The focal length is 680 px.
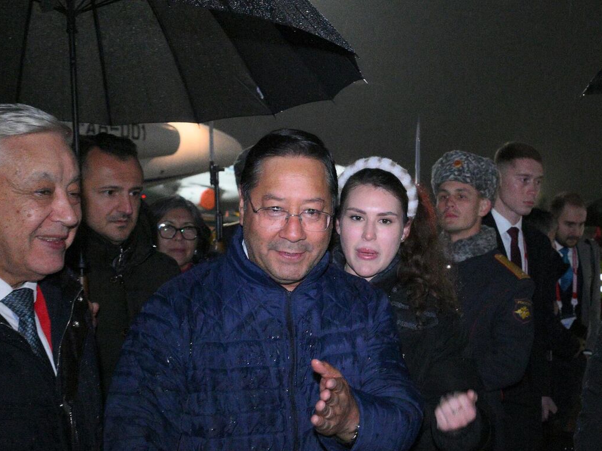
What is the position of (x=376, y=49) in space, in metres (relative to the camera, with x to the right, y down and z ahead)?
(2.25, -5.26, 20.50)

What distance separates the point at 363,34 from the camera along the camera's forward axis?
1659 centimetres

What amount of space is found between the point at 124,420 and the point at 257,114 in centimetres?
199

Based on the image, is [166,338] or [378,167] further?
[378,167]

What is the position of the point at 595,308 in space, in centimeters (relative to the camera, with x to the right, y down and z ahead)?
(297, 84, 697)

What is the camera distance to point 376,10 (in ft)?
55.3

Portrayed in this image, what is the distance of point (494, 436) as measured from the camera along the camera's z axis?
8.81 ft

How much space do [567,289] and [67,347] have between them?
19.2 ft

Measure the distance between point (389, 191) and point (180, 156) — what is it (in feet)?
77.9

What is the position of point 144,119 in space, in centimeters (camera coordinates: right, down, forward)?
(-78, -52, 337)

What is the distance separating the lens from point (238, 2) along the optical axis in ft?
6.69

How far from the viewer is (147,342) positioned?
1.81 m

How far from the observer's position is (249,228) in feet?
6.46

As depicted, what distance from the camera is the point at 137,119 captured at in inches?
132

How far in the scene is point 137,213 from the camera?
11.5 ft

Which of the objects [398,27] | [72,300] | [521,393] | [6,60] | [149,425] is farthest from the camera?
[398,27]

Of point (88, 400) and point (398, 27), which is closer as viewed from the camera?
point (88, 400)

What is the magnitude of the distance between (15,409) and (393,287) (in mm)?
1624

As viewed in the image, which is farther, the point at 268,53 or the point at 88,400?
the point at 268,53

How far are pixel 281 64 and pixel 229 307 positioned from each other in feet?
5.32

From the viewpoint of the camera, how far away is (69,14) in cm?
280

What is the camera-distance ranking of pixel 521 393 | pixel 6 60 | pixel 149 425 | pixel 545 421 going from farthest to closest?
pixel 545 421 → pixel 521 393 → pixel 6 60 → pixel 149 425

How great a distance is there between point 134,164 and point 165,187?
1479 inches
